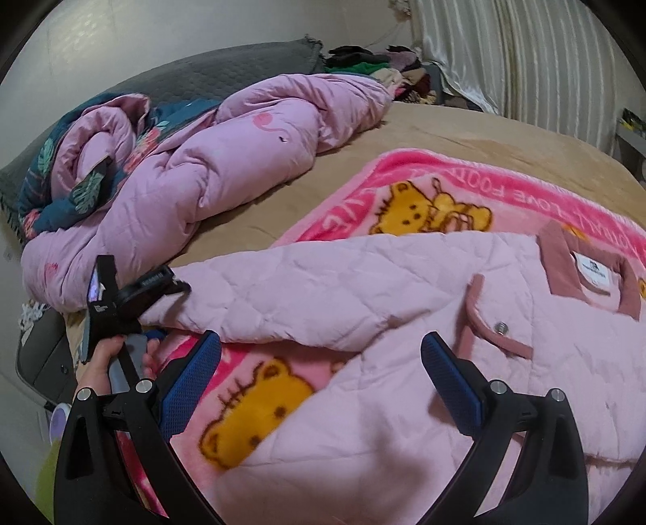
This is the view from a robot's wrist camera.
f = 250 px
Q1. Which has the lower depth value, the cartoon blanket located at (x=436, y=194) or the pink quilted jacket located at (x=404, y=307)?
(A) the pink quilted jacket
(B) the cartoon blanket
A1. (A) the pink quilted jacket

Q2. Tell me how far into the scene the seemingly fleecy printed blanket located at (x=464, y=190) sits, measured from the camera.
(A) 26 centimeters
(B) 17 centimeters
(C) 42 centimeters
(D) 10 centimeters
A2. (C) 42 centimeters

Q3. Ranking the surface at (x=512, y=253) and the bed located at (x=464, y=133) by distance from the camera, which comes out farther?
(A) the surface at (x=512, y=253)
(B) the bed located at (x=464, y=133)
A3. (B) the bed located at (x=464, y=133)

Q4. how much behind the surface at (x=523, y=185) is the surface at (x=238, y=208)
(A) 9 centimeters
(B) 19 centimeters
A4. (B) 19 centimeters

Q5. Would you say the surface at (x=469, y=104) lies more than 300 centimeters from where the camera is?
(A) No
(B) Yes
A5. (A) No

Q6. Who is nearer to the camera, the surface at (x=293, y=286) or the surface at (x=415, y=425)?
(A) the surface at (x=293, y=286)
(B) the surface at (x=415, y=425)
A6. (B) the surface at (x=415, y=425)

Q7. what is distance of the surface at (x=426, y=100) to the camera
(A) 159 centimeters
(B) 101 centimeters
A7. (A) 159 centimeters

Q8. What is the Euclidean distance between the seemingly fleecy printed blanket located at (x=464, y=190) and the cartoon blanket located at (x=436, y=194)?
(A) 3 centimeters
(B) 1 centimeter
(C) 14 centimeters
(D) 7 centimeters
A8. (D) 7 centimeters

